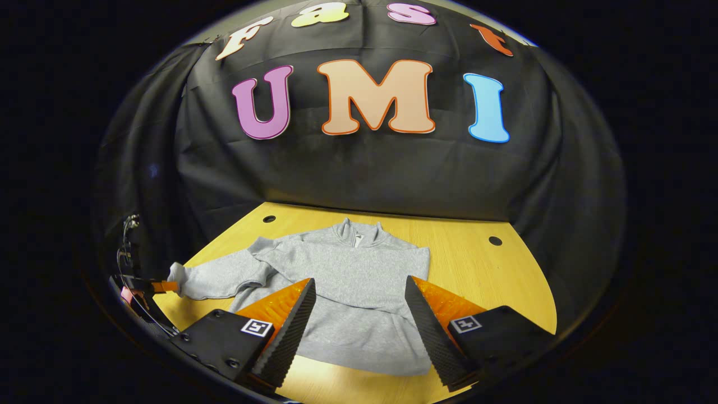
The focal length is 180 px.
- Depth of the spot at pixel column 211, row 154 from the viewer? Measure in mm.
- The spot at pixel column 211, row 154 lies at roughly 612 mm from the camera.
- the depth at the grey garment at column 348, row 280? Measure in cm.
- The camera sees the grey garment at column 348, row 280 at a depth of 35.1 cm.
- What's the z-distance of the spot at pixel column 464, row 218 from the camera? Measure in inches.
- The z-distance from the camera to the spot at pixel column 464, row 218 is 23.2 in.
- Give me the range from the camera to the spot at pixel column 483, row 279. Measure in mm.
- From where the picture was taken, the spot at pixel column 483, row 279 is about 341 mm away.
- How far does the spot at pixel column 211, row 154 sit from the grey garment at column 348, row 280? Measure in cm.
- The straight-line distance between the grey garment at column 348, row 280 and the spot at pixel column 211, row 154 is 87.3 cm.
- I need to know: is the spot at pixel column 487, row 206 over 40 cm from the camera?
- yes
